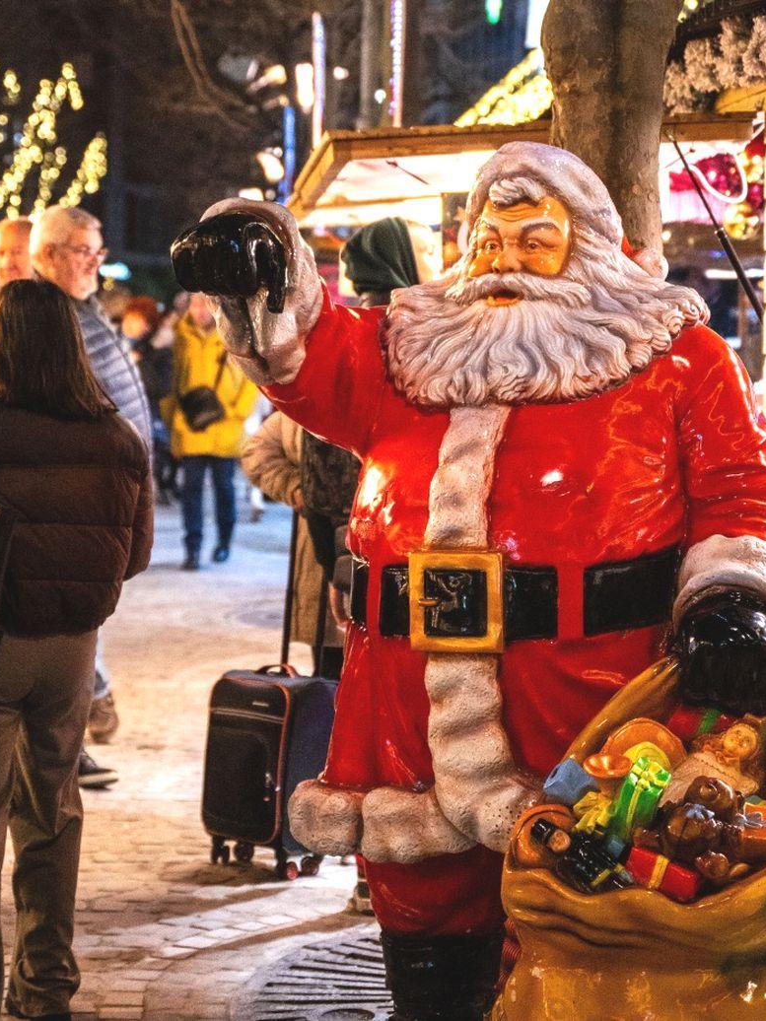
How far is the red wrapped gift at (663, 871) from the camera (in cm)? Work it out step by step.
Opposite edges: (626, 860), (699, 891)
True size ≈ 14.1 cm
Apparent size = √((699 - 626)² + (891 - 860)²) = 79 px
Focal length ≈ 1740 px
Depth = focal length × true size / apparent size = 1740 × 14.1 / 79 = 310.6 cm
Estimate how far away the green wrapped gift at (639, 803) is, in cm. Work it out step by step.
Opposite edges: (655, 761), (621, 839)
True size ≈ 15.7 cm
Apparent size = √((655 - 621)² + (839 - 761)²) = 85 px
Depth = focal length × true size / apparent size = 1740 × 15.7 / 85 = 321.4 cm
